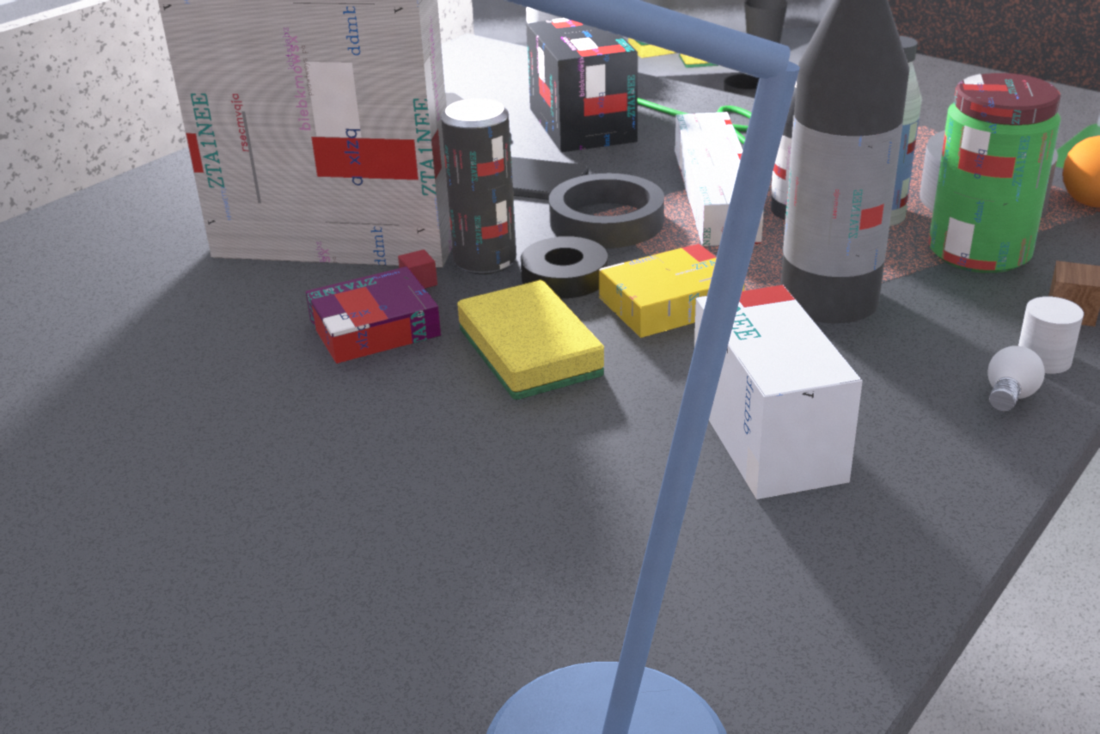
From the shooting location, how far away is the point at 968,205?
0.95 m

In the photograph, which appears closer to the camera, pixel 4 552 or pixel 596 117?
pixel 4 552

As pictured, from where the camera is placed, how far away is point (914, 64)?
4.11 metres

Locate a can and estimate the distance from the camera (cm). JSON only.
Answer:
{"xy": [479, 185], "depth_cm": 95.5}

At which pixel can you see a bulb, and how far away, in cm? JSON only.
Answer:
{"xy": [1014, 376], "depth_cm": 80.4}

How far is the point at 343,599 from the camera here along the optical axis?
0.69 meters

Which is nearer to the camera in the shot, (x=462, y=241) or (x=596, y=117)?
(x=462, y=241)

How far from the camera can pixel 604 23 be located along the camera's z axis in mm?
380

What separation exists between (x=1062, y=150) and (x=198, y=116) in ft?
6.18

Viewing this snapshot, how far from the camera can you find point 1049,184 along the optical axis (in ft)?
3.42

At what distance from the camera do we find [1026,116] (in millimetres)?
901

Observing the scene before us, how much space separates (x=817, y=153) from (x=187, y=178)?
63.6 centimetres

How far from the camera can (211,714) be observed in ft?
2.04

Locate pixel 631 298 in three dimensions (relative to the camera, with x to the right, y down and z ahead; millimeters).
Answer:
(61, -51, 907)

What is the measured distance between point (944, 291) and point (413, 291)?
0.41 meters

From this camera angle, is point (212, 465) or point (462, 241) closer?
point (212, 465)

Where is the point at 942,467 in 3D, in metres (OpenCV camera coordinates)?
(0.248, 0.063, 0.770)

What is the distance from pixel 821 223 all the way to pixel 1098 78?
134.31 inches

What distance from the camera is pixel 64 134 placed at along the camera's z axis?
1140mm
